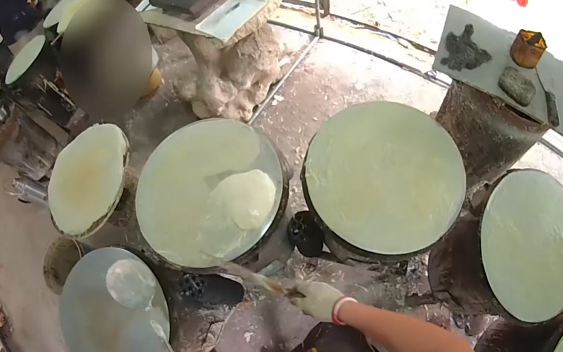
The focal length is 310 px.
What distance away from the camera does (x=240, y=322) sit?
1375 millimetres

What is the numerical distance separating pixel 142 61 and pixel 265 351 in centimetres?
183.4

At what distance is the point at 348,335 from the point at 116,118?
216.3 cm

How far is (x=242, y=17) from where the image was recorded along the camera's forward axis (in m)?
1.128

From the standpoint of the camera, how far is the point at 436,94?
1758 mm

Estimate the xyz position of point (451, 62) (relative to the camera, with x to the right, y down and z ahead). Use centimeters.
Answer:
(44.9, -30.1, 68.3)

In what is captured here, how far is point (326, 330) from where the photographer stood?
27.76 inches

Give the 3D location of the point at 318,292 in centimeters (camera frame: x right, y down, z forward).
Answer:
(7.1, 22.3, 55.9)

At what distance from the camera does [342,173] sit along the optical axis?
2.291 ft

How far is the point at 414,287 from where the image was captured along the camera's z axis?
1.338 meters

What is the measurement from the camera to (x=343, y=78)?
6.143 feet

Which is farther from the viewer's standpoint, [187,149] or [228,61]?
[228,61]

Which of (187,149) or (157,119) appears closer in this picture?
(187,149)

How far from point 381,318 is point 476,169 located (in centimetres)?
77.2

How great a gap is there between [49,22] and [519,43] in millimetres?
2615

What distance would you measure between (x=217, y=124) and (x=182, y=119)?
126.7 cm

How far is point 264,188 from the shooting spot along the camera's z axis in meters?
0.712

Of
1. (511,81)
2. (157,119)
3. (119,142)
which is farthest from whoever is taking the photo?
(157,119)

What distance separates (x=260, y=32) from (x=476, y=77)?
44.85 inches

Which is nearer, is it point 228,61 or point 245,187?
point 245,187

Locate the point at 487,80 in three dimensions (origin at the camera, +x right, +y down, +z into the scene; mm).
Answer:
(564, -261, 670)

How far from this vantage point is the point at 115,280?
48.7 cm

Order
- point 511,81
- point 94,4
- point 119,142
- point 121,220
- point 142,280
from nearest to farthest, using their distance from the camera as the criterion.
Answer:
point 142,280
point 511,81
point 119,142
point 121,220
point 94,4
